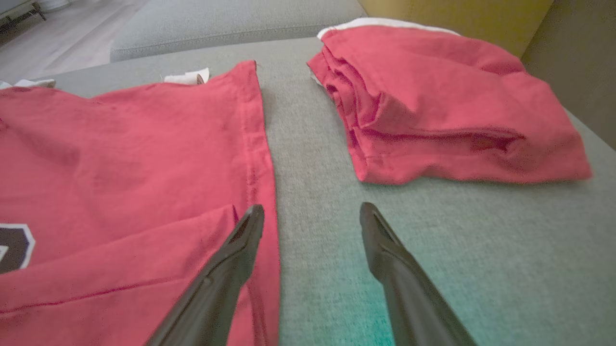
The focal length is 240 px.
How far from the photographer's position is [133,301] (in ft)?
0.33

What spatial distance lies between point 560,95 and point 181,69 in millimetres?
641

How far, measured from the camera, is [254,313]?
0.10 meters

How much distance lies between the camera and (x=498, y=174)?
139mm

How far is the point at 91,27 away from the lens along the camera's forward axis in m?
1.63

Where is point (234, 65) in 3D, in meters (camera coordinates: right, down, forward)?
(-0.078, -0.134, 0.248)

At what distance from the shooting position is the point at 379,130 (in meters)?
0.14

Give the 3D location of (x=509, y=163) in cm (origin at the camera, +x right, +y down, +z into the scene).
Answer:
(11.8, -1.7, 13.6)

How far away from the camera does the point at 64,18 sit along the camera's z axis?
1.87 metres

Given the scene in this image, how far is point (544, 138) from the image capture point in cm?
12.8

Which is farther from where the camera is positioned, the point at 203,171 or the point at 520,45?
the point at 520,45

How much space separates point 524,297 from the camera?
108mm

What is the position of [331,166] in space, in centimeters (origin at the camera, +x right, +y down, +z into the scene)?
(1.5, -1.7, 15.4)

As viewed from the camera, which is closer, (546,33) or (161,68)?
(161,68)

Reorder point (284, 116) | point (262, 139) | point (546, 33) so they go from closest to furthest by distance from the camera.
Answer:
1. point (262, 139)
2. point (284, 116)
3. point (546, 33)

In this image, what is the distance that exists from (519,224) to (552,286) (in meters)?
0.03

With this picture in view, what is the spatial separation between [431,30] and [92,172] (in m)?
0.29

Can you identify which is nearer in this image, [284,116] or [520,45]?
[284,116]

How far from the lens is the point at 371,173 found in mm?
137

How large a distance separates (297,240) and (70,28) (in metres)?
2.70

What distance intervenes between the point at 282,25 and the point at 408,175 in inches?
17.23

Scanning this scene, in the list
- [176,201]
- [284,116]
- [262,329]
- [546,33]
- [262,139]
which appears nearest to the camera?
[262,329]

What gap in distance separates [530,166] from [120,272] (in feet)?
0.73
